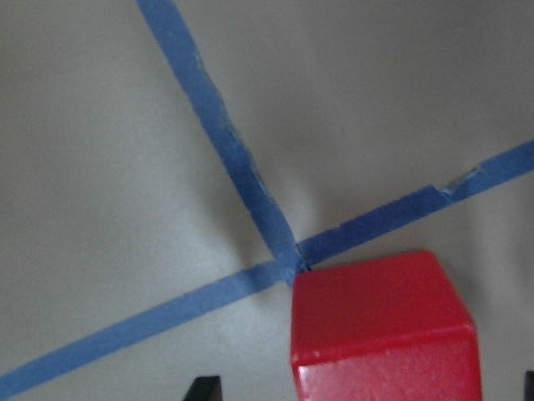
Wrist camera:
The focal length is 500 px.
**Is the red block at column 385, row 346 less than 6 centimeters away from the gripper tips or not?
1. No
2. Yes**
2.

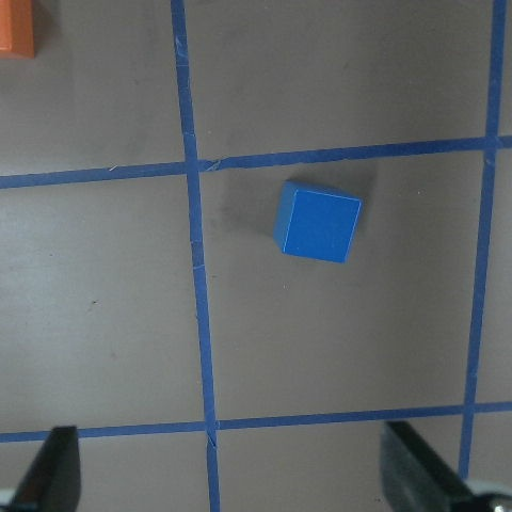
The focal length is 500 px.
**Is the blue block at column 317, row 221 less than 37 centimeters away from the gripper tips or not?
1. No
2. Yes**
2.

